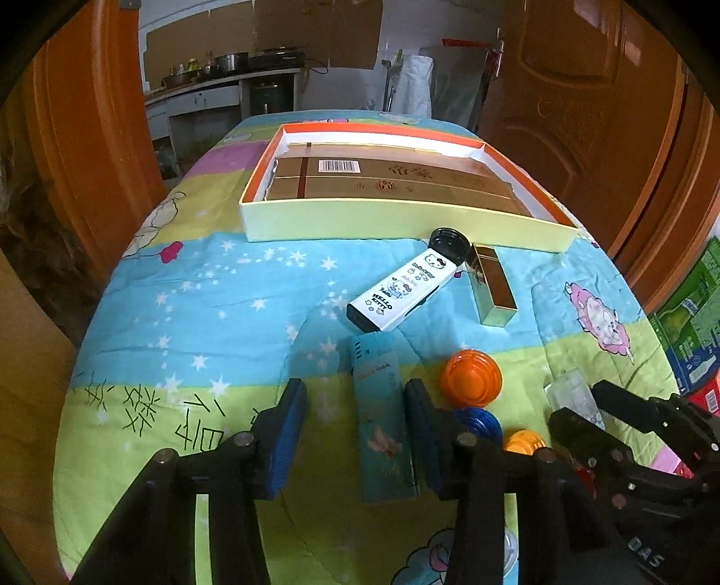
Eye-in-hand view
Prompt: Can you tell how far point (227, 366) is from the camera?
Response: 126 mm

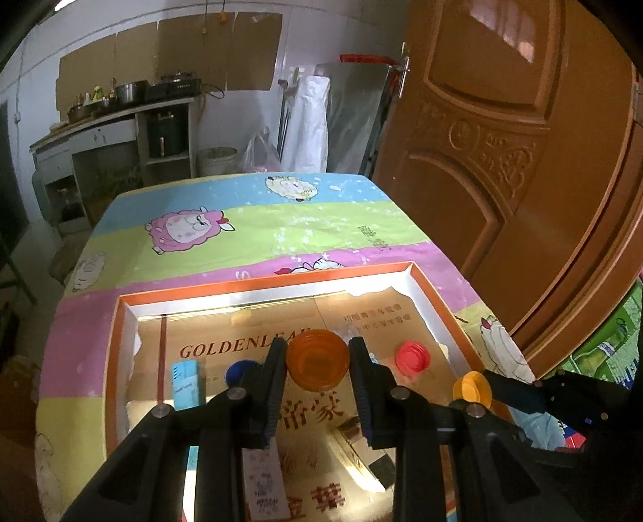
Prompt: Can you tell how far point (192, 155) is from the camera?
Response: 1283 mm

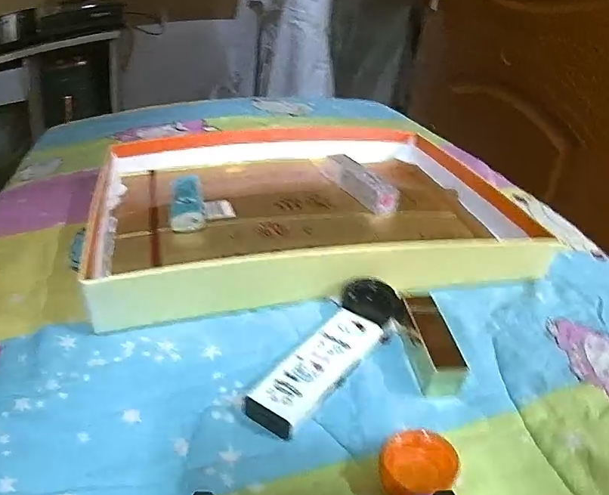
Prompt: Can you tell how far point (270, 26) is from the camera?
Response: 1602 mm

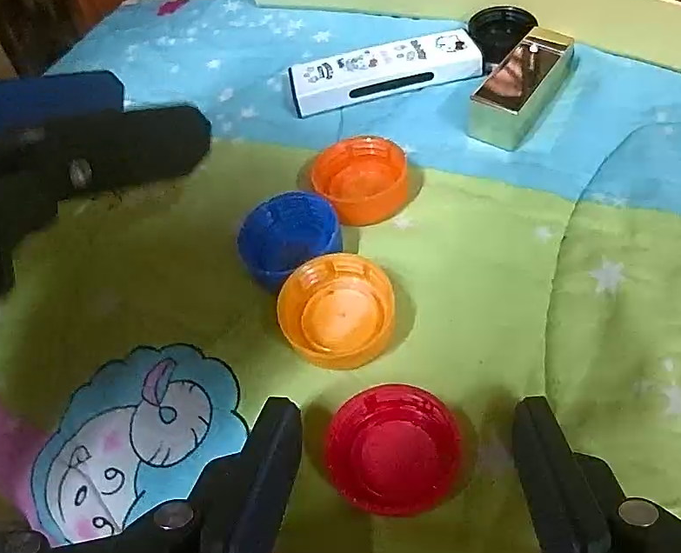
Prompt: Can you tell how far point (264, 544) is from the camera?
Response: 85 mm

